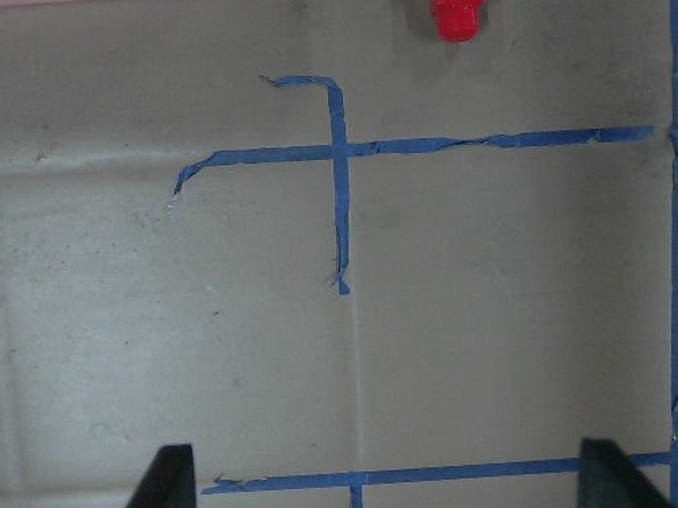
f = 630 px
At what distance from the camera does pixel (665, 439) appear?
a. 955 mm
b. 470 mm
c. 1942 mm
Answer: b. 470 mm
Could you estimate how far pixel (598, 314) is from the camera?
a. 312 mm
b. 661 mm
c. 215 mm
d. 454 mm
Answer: d. 454 mm
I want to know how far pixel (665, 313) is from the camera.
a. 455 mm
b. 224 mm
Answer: a. 455 mm
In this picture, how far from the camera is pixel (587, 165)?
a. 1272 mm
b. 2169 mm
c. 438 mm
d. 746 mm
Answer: c. 438 mm
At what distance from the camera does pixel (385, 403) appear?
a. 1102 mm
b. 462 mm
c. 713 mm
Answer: b. 462 mm
